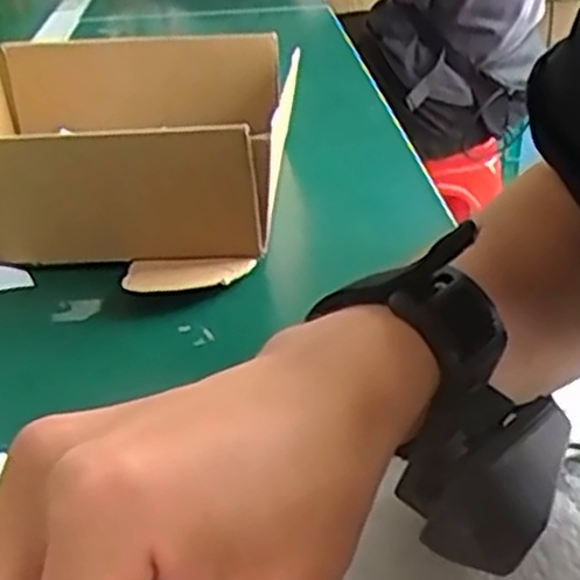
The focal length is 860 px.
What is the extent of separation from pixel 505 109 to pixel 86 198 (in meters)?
1.050

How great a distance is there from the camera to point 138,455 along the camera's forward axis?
6.66 inches

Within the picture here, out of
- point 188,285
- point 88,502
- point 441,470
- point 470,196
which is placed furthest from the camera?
point 470,196

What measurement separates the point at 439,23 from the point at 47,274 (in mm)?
976

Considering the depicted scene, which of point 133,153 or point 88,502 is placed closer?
point 88,502

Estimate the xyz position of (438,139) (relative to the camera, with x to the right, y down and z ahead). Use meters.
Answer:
(0.230, -0.232, 1.354)

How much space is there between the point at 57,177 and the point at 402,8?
3.508ft

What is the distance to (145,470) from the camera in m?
0.167

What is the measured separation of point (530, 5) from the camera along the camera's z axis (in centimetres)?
134.1

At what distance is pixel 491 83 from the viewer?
134.9 centimetres

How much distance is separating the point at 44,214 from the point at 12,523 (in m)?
0.287

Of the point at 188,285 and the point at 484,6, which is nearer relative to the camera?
the point at 188,285

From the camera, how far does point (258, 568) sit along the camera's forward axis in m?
0.177

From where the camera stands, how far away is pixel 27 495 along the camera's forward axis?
0.176 m

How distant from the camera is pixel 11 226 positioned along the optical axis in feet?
1.468

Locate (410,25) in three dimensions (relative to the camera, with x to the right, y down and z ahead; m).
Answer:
(0.186, -0.407, 1.365)

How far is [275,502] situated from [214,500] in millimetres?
16

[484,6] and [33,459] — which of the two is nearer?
[33,459]

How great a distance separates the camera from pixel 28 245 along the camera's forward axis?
0.456 m

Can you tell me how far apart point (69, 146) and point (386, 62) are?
0.976 meters

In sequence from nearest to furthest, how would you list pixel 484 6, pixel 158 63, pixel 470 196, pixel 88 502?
1. pixel 88 502
2. pixel 158 63
3. pixel 484 6
4. pixel 470 196

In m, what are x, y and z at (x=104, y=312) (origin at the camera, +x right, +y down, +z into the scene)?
(-0.093, 0.011, 0.434)

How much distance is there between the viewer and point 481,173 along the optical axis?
1507mm
